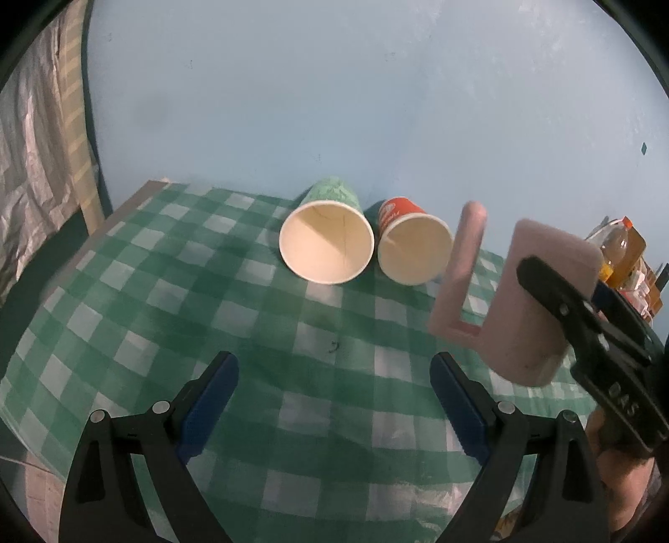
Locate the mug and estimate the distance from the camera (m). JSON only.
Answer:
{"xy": [540, 309], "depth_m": 0.107}

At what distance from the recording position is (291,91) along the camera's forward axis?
0.251m

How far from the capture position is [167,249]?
0.751 feet

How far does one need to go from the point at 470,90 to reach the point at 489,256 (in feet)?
0.974

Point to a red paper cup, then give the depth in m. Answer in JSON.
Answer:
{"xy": [412, 244], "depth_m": 0.305}

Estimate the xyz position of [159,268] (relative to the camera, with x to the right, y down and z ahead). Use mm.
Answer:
(-168, -13, 210)

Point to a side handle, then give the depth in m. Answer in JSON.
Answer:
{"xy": [461, 267], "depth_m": 0.147}

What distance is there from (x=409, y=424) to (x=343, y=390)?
0.061m

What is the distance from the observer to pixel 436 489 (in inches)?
5.34

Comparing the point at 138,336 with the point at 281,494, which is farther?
the point at 138,336

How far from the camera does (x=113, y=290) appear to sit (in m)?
0.176

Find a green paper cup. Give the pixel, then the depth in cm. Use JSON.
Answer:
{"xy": [328, 239], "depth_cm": 28.5}

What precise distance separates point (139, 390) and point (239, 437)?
0.268 feet

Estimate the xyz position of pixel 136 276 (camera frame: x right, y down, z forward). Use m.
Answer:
(-0.188, -0.005, 0.194)

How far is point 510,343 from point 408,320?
132 millimetres

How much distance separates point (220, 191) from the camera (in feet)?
1.070

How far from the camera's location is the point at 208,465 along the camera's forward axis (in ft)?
0.387

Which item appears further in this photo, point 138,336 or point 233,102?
point 233,102

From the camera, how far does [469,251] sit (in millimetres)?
141

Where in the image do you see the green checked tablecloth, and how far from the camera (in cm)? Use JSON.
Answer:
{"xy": [217, 333], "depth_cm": 18.6}

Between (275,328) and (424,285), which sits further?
(424,285)

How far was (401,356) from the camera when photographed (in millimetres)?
219
